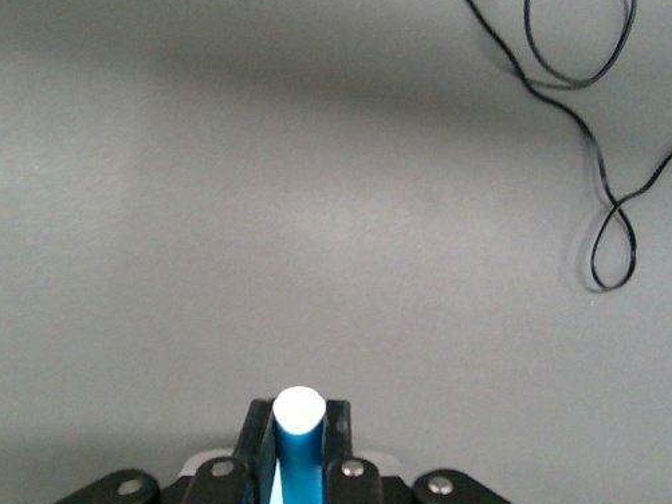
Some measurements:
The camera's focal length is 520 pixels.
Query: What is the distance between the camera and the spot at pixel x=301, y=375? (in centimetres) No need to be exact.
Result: The spot at pixel x=301, y=375 sits about 40 centimetres away.
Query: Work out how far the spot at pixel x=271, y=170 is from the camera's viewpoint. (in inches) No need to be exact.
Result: About 16 inches.
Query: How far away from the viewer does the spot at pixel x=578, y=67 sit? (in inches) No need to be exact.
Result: Around 18 inches.
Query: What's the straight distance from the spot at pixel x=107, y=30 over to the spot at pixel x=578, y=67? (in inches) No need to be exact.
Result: About 16 inches apart.
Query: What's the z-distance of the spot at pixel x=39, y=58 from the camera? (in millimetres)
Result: Estimated at 407 millimetres.
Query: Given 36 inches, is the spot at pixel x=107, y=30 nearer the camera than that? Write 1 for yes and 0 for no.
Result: 1
